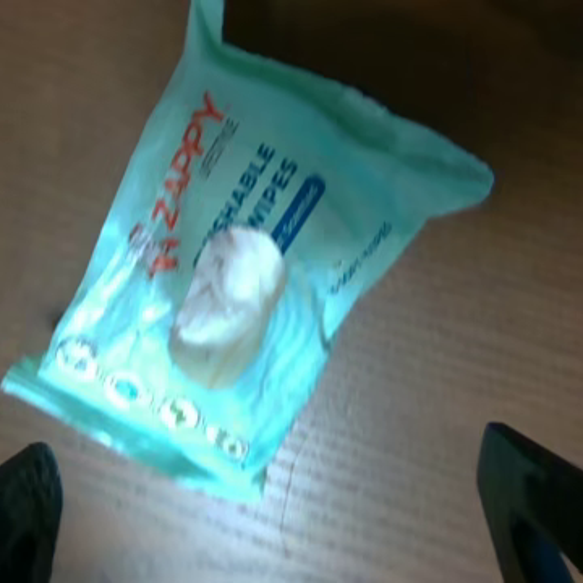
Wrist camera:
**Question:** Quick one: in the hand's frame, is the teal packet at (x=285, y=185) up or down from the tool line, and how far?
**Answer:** 4 cm up

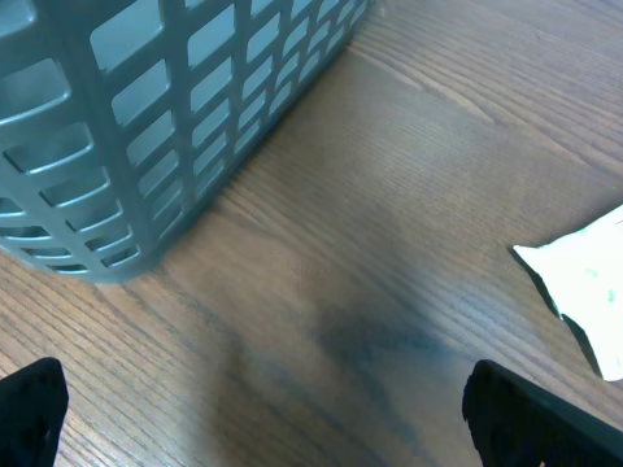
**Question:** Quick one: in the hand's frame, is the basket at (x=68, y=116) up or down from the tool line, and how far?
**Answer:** 5 cm up

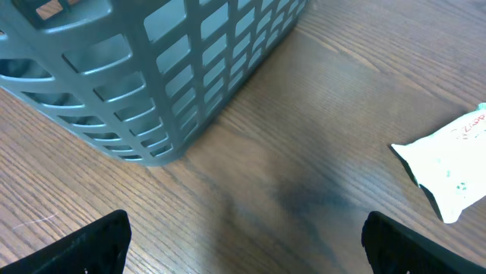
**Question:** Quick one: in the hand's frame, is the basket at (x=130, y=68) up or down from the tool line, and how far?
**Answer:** 5 cm up

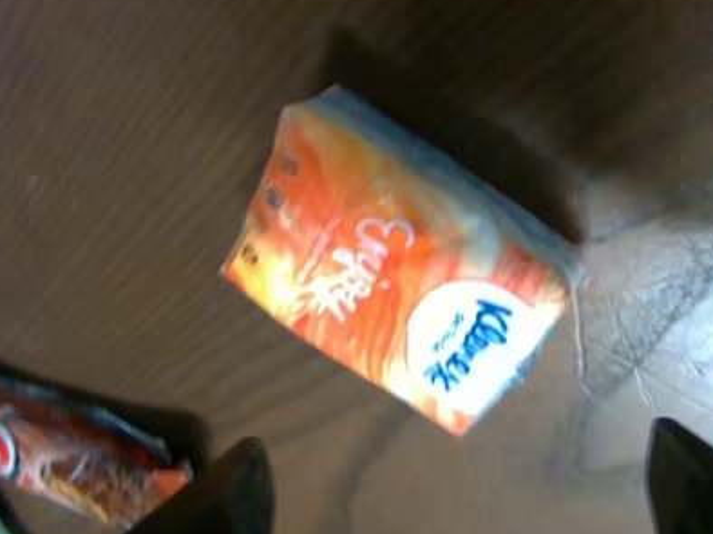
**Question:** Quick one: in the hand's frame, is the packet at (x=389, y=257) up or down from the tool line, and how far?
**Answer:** 2 cm up

